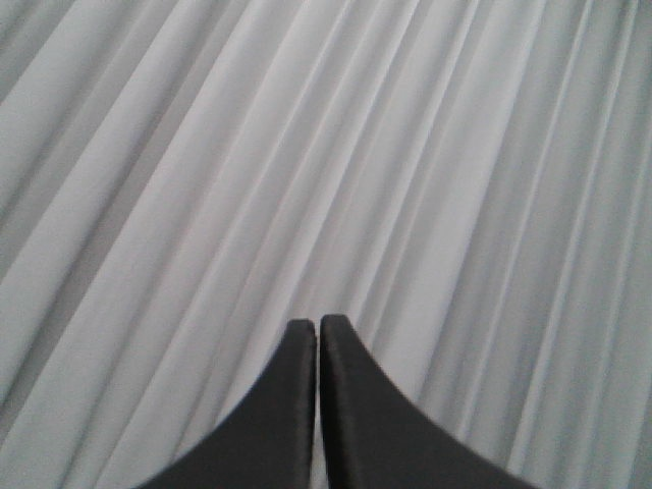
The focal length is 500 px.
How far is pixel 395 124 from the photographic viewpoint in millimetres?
1125

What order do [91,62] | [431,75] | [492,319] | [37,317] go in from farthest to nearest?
[431,75] > [492,319] > [91,62] > [37,317]

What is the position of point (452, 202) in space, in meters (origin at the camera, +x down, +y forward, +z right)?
(-0.045, 1.124, 0.308)

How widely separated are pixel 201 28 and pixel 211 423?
30.44 inches

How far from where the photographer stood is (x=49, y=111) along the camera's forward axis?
0.929 m

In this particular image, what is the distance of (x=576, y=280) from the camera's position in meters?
1.187

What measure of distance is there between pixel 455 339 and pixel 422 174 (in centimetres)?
36.4

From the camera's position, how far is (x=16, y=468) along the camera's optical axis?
761mm

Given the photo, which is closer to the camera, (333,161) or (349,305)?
(349,305)

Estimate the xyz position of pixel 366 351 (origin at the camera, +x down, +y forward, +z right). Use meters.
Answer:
(0.025, 0.098, 0.010)

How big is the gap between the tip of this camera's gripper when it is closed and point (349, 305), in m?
0.807

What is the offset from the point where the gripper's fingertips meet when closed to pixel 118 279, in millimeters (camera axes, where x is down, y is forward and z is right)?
(59, 673, -305)

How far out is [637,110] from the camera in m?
1.326

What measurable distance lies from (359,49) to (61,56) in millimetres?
606

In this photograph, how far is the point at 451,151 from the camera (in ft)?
3.791

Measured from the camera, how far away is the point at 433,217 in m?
1.110

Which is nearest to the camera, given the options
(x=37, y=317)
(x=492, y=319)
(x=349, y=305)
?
(x=37, y=317)

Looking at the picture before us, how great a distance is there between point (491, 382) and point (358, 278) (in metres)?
0.325

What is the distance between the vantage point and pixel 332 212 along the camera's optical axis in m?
1.010

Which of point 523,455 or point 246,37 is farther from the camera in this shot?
point 246,37

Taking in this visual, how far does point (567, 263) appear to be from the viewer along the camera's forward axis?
1.179 meters

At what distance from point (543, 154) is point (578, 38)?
1.140 feet

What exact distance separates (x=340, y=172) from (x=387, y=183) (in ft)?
0.376

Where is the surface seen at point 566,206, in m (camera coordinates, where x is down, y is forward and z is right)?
(-0.039, 1.215, 0.604)

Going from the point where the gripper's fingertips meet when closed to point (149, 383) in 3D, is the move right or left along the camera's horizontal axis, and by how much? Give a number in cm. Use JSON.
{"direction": "left", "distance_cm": 25.5}

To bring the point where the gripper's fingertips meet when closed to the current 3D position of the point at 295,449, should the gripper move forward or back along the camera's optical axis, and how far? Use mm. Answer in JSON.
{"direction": "back", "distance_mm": 54}

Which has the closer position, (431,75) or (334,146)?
(334,146)
